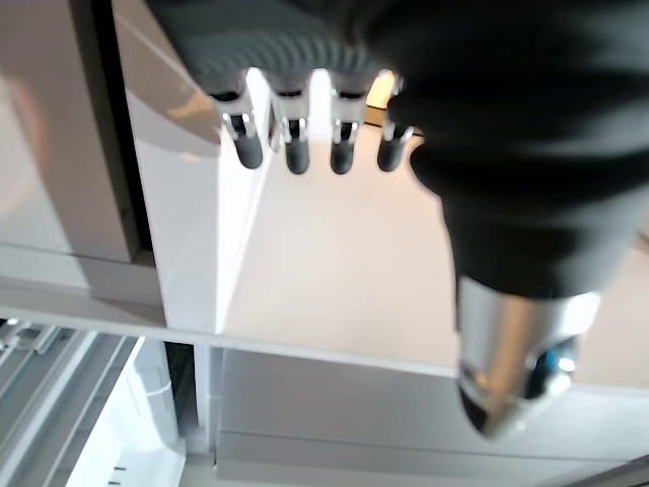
Operator: dist the spot at pixel (105, 284) to the spot at pixel (70, 357) (millimeters)? Answer in JSON.
Robot: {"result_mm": 150}
Operator: dist the spot at pixel (40, 379) to the spot at pixel (18, 295) (millimeters)? Answer in JSON.
Robot: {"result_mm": 119}
Operator: dist the spot at pixel (74, 260) to the spot at pixel (463, 354) (millimeters)? Answer in JSON.
Robot: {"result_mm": 272}
Operator: Estimate the distance between the camera and the spot at pixel (70, 357). Report lengths in millimeters. Answer in JSON.
Robot: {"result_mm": 330}
Operator: What's the camera's distance to the spot at pixel (18, 295) (millimeters)? Answer in JSON.
Robot: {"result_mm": 242}
